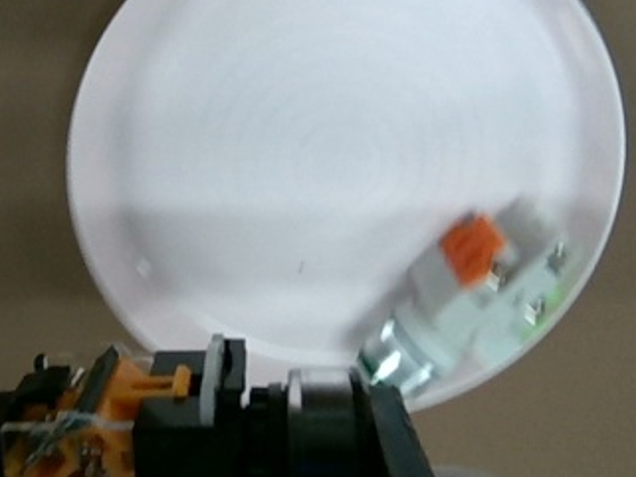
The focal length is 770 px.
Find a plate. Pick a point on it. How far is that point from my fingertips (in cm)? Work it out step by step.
Where the fingertips would meet: pixel (191, 416), depth ≈ 16.4 cm
Plate: pixel (349, 70), depth ≈ 26.2 cm
Ahead = object depth - fingertip depth = 26.2 - 16.4 = 9.8 cm
Right of the fingertips ≈ 4.7 cm
Down from the fingertips ≈ -8.3 cm
Total distance = sqrt(ahead^2 + right^2 + down^2) = sqrt(9.8^2 + 4.7^2 + (-8.3)^2) = 13.7 cm
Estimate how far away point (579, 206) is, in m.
0.264
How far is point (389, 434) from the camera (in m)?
0.133
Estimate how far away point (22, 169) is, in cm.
27.5
